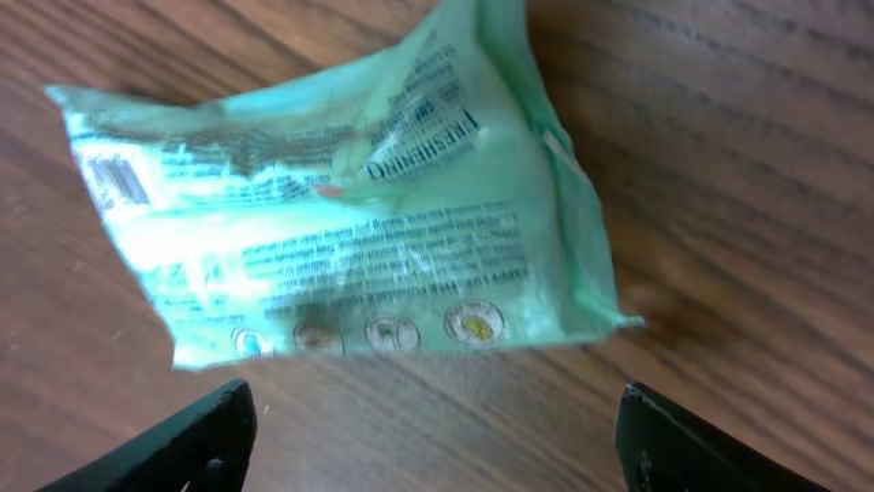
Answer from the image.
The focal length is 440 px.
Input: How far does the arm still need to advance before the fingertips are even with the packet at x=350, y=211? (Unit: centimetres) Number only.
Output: 1.0
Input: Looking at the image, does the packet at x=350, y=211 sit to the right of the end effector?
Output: No.
